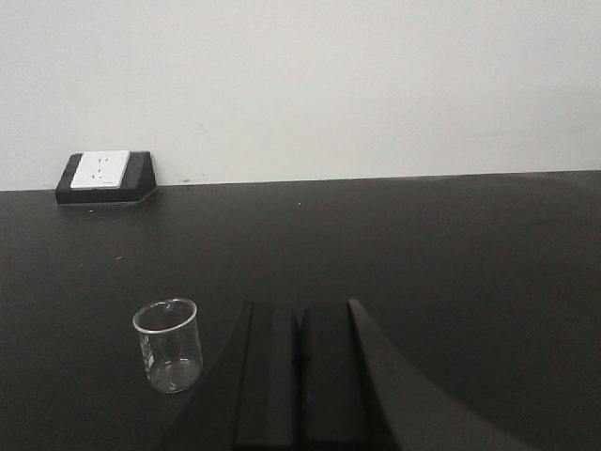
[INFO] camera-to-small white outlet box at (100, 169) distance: 82 cm
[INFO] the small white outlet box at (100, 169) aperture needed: 9 cm
